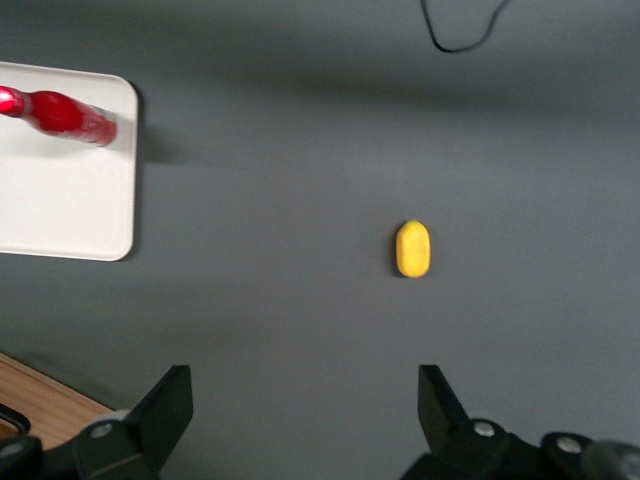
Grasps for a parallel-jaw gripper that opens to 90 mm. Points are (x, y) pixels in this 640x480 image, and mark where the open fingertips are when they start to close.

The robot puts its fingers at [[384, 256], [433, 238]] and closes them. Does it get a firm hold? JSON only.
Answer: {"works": true}

